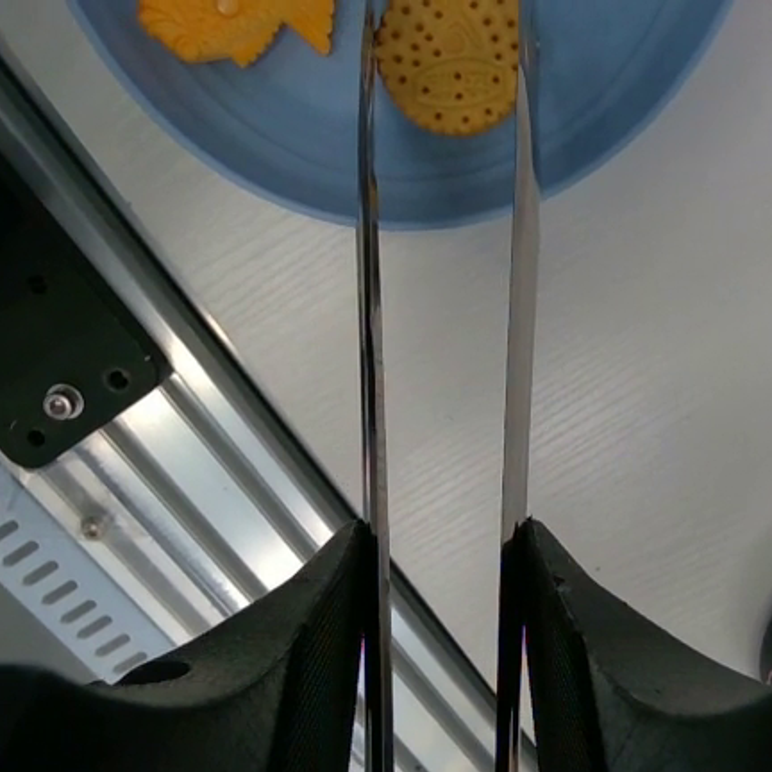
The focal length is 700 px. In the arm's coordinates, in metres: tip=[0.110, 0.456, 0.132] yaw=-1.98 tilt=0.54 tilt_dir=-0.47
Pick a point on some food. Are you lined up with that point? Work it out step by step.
Food: at (201, 31)
Where the gripper would land: (436, 386)
Gap right in the image ~ -0.068 m
Gap up in the image ~ 0.111 m
Image right, in the arm's axes = (cos(yaw), sin(yaw)) = (cos(-1.98), sin(-1.98)) = (-0.398, -0.917)
Image up, in the arm's axes = (-sin(yaw), cos(yaw)) = (0.917, -0.398)
Move = gap right * image right + gap up * image up = -0.068 * (-0.398, -0.917) + 0.111 * (0.917, -0.398) = (0.129, 0.018) m
Target = tip + move = (0.110, 0.456) + (0.129, 0.018) = (0.239, 0.474) m
Length of the move = sqrt(0.129**2 + 0.018**2) = 0.130 m
Lined up (within 0.02 m)? 0.130 >= 0.02, so no
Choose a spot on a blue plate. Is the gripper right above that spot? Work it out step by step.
Blue plate: at (272, 124)
Where the gripper would land: (436, 386)
Gap right in the image ~ -0.052 m
Gap up in the image ~ 0.087 m
Image right, in the arm's axes = (cos(yaw), sin(yaw)) = (cos(-1.98), sin(-1.98)) = (-0.398, -0.917)
Image up, in the arm's axes = (-sin(yaw), cos(yaw)) = (0.917, -0.398)
Move = gap right * image right + gap up * image up = -0.052 * (-0.398, -0.917) + 0.087 * (0.917, -0.398) = (0.100, 0.013) m
Target = tip + move = (0.110, 0.456) + (0.100, 0.013) = (0.210, 0.469) m
Length of the move = sqrt(0.100**2 + 0.013**2) = 0.101 m
Lined up (within 0.02 m)? 0.101 >= 0.02, so no
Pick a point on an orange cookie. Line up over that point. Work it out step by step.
Orange cookie: at (447, 52)
Where the gripper would land: (436, 386)
Gap right in the image ~ 0.003 m
Gap up in the image ~ 0.107 m
Image right, in the arm's axes = (cos(yaw), sin(yaw)) = (cos(-1.98), sin(-1.98)) = (-0.398, -0.917)
Image up, in the arm's axes = (-sin(yaw), cos(yaw)) = (0.917, -0.398)
Move = gap right * image right + gap up * image up = 0.003 * (-0.398, -0.917) + 0.107 * (0.917, -0.398) = (0.097, -0.045) m
Target = tip + move = (0.110, 0.456) + (0.097, -0.045) = (0.207, 0.411) m
Length of the move = sqrt(0.097**2 + (-0.045)**2) = 0.107 m
Lined up already (within 0.02 m)? 0.107 >= 0.02, so no
